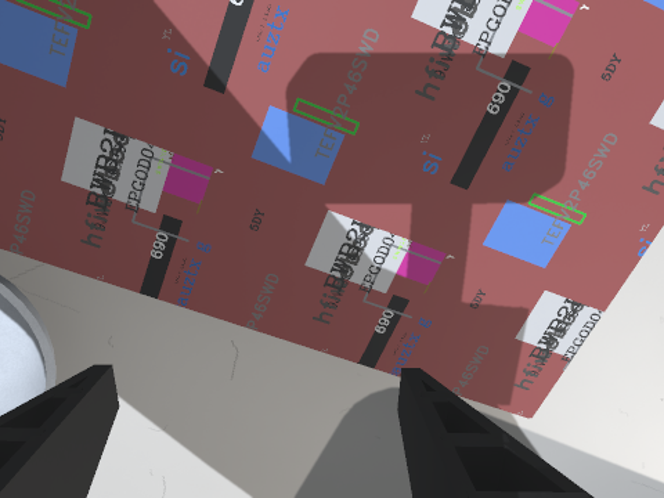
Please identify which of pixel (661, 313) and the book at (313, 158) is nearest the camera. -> the book at (313, 158)
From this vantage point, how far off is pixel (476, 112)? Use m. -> 0.150 meters
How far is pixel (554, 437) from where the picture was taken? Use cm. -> 21.9 centimeters
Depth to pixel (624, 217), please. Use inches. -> 6.6 inches
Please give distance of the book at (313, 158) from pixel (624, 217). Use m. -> 0.100 meters
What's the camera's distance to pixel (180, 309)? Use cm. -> 18.2 centimeters
